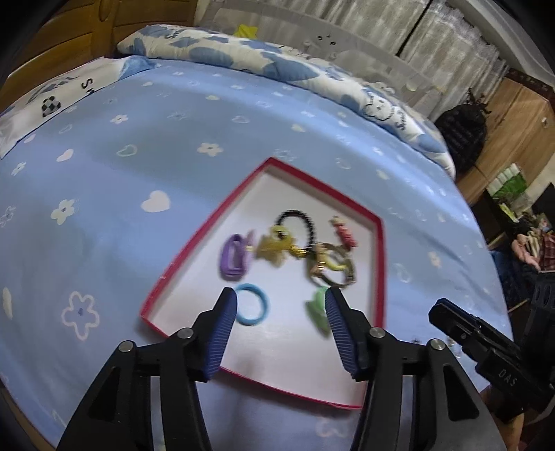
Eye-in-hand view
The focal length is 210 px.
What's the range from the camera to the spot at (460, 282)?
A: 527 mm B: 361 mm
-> B
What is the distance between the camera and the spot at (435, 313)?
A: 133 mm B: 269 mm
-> A
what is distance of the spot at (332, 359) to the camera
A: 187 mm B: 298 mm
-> A
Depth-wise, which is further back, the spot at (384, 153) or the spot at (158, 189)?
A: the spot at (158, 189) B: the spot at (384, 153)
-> B
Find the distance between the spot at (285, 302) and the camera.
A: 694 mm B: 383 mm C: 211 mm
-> C
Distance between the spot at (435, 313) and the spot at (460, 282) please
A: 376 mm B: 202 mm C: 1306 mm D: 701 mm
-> A
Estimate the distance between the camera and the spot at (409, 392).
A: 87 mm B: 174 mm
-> B
